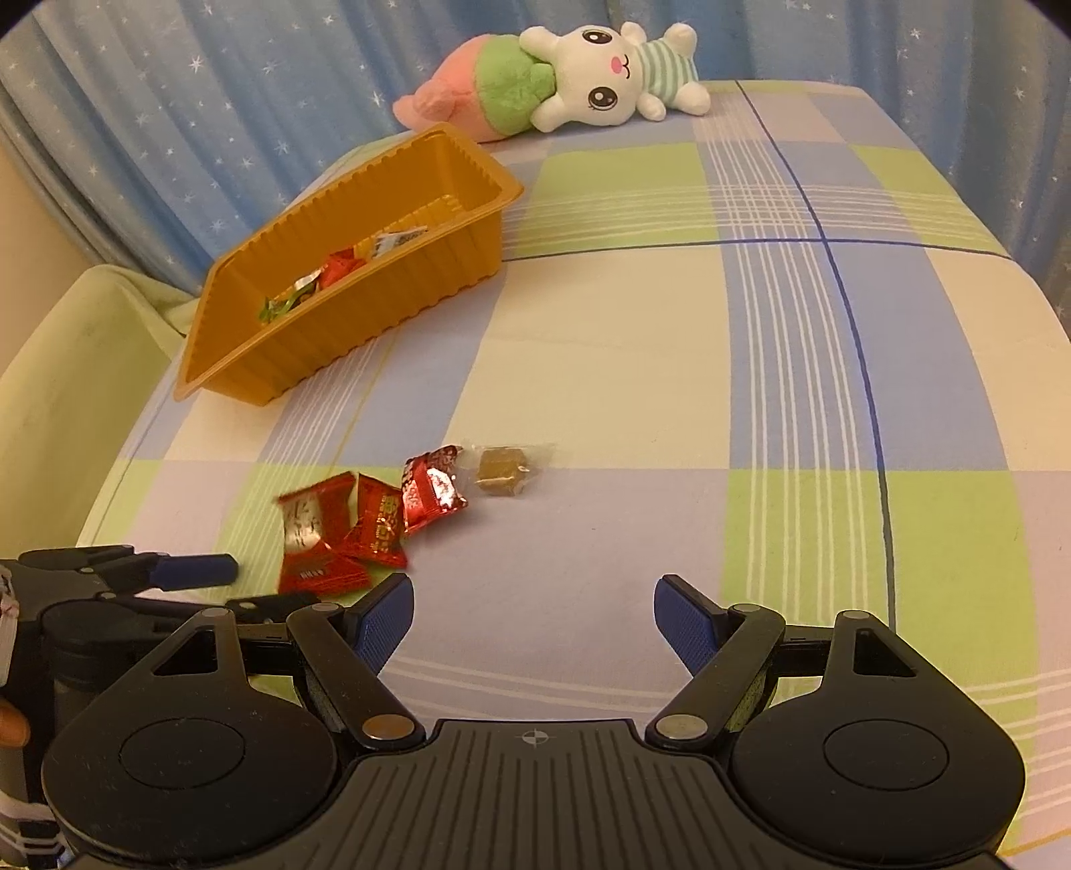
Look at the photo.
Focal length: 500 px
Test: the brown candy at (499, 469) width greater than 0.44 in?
yes
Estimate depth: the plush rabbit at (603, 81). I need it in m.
0.390 m or so.
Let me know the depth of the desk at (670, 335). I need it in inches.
10.4 in.
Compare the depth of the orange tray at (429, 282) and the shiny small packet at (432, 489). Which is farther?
Farther: the orange tray
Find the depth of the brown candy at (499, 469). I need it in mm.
It's roughly 235 mm from the lens.
